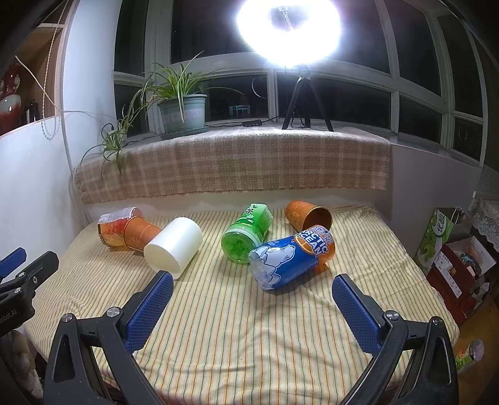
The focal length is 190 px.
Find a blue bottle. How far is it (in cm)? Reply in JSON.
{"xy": [292, 257], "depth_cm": 25.0}
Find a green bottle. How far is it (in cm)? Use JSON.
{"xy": [248, 232], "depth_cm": 30.0}
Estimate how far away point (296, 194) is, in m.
0.45
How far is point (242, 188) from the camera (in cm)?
44.5
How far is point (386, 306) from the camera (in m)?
0.20
